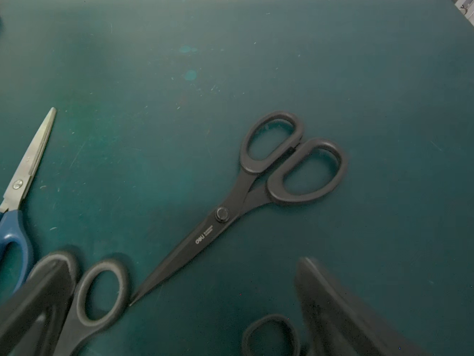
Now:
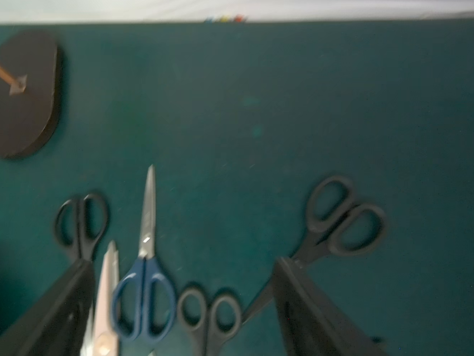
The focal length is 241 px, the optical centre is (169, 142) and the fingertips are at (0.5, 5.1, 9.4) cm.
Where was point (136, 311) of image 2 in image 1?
out of view
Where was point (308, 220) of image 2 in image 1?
[242, 161]
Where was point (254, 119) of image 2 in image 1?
[189, 65]
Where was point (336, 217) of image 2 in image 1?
[277, 155]
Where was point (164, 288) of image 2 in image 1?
[21, 254]
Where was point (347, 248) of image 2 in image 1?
[295, 193]
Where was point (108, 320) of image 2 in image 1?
out of view
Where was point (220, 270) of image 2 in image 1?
[112, 229]
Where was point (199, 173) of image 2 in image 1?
[111, 117]
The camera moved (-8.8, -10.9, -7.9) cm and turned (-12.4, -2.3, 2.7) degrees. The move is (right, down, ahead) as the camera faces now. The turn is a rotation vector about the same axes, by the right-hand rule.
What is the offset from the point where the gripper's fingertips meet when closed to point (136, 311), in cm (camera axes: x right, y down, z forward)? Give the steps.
Match in image 1: out of view, so can't triangulate
Depth ≈ 25.6 cm
Right of the camera ≈ -3.5 cm
Down from the camera ≈ 16.7 cm
From the fingertips = (right, down, depth) − fingertips = (-3.5, 16.7, 25.6) − (0.5, 5.1, 9.4) = (-4.0, 11.6, 16.2) cm
Between the fingers? no
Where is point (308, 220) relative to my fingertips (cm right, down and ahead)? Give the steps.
Match in image 1: (242, 161)
Lens distortion: small
Corrected for the turn = (242, 161) rotated by (12.4, 2.3, -2.7) degrees = (253, 105)
Shift in y = 105 − 220 = -115 px
Pixels from centre = 105 − 142 = -37 px
Depth = (focal length × move down − pixels from centre × move ahead) / shift = (241 × (-10.9) − (-37) × (-7.9)) / (-115) = (-2626.9 − 292.3) / (-115) = -2919.2 / (-115) = 25.4 cm
Right of the camera ≈ 14.7 cm
Down from the camera ≈ 7.6 cm
From the fingertips = (right, down, depth) − fingertips = (14.7, 7.6, 25.4) − (0.5, 5.1, 9.4) = (14.2, 2.5, 16.0) cm
Between the fingers? no
